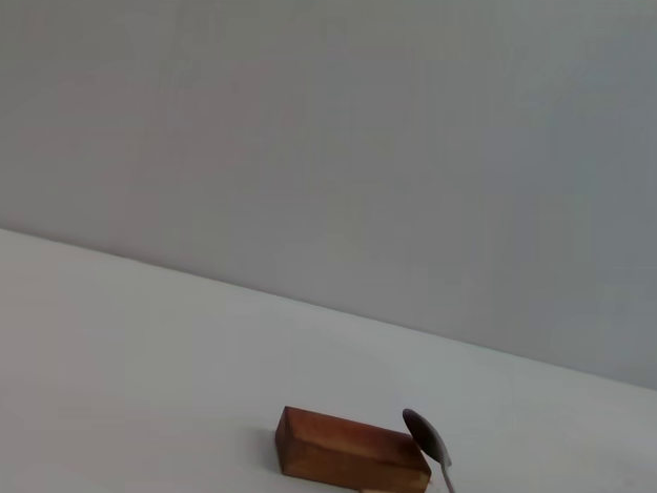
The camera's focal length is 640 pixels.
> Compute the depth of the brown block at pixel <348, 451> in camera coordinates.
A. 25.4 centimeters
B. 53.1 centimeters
A
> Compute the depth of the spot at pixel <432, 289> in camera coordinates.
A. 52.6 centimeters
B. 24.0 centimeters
A
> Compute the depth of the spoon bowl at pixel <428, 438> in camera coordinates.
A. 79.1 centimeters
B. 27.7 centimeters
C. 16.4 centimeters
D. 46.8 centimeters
B
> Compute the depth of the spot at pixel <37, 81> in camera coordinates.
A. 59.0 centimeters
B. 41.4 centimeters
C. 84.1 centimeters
B
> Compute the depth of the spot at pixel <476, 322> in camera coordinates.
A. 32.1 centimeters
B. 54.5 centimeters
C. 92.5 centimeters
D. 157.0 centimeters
B
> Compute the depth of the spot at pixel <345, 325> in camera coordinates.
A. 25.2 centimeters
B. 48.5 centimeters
B
